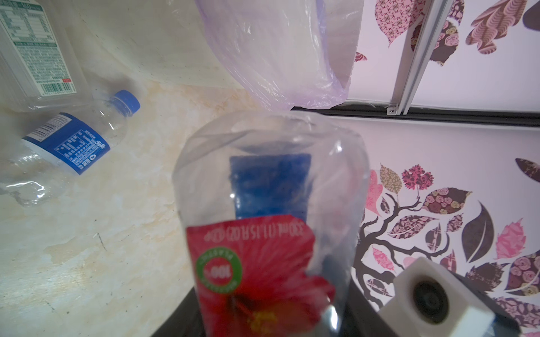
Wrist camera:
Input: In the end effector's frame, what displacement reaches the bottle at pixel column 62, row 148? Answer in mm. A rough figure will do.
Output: Left: 216 mm, up: 11 mm, forward: 121 mm.
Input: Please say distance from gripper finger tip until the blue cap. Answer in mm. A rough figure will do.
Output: About 293 mm.
